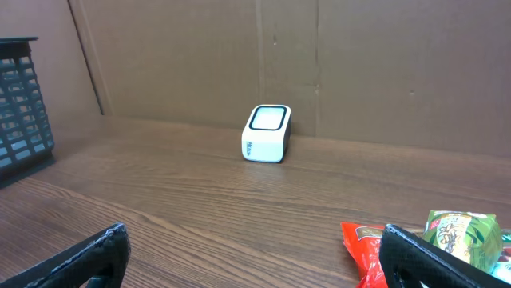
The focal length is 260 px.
How far do the fingertips need to slide left or right to match up with the green packet seen at 461,232, in cm? A rough figure will do.
=> 18cm right
What is the separation between the fingertips and the red bag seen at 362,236, in cm? A rough figure will do.
=> 24cm
What is the distance between the camera and the green packet seen at 461,232, in cm? A rough figure will do.
=> 22cm
